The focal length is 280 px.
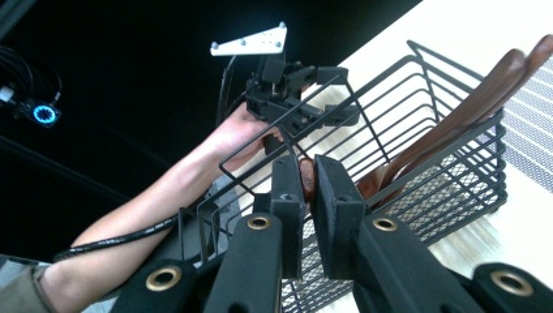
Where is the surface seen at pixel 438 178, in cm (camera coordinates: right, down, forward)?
(15.6, 2.1, 27.0)

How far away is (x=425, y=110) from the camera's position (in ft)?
1.047

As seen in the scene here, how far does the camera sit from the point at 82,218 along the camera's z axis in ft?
3.428

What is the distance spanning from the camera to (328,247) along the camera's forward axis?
0.079m

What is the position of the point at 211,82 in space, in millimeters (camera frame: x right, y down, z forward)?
(-242, -278, 1071)

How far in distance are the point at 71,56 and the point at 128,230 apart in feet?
2.720

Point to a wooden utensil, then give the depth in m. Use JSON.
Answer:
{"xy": [307, 178], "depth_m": 0.104}

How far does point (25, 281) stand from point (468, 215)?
463 millimetres

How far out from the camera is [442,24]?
0.376 m

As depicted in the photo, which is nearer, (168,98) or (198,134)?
(168,98)

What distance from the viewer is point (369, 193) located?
0.245 meters

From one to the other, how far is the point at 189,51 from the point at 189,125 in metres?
0.322

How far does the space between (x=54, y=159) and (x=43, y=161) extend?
0.116 ft

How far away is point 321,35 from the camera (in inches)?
41.11

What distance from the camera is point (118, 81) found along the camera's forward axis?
38.86 inches

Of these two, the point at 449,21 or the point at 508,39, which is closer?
the point at 508,39

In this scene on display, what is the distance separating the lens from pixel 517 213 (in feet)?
0.728

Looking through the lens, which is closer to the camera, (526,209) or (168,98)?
(526,209)
